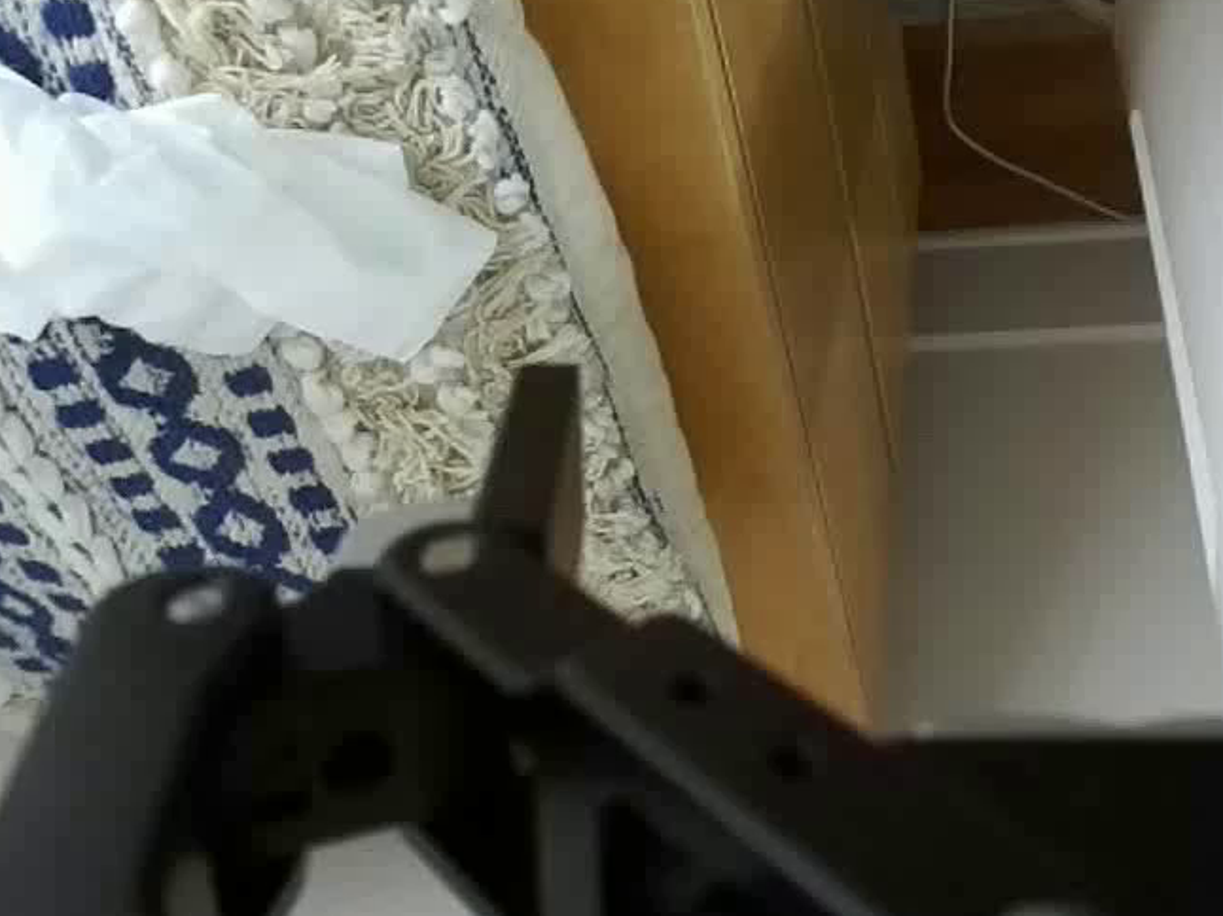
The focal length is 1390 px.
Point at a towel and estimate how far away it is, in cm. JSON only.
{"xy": [175, 226], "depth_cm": 43.4}
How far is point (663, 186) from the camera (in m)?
0.597
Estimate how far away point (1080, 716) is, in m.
0.936
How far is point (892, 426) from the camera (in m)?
1.041
